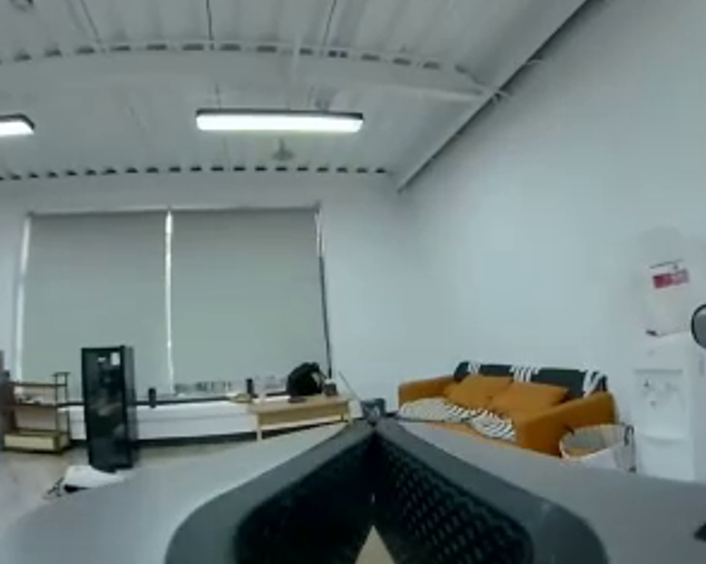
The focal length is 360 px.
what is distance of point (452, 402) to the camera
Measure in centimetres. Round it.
279 centimetres, roughly.

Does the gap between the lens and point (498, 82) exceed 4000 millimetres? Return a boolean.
false

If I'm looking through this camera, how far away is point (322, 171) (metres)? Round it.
Approximately 4.12 metres.

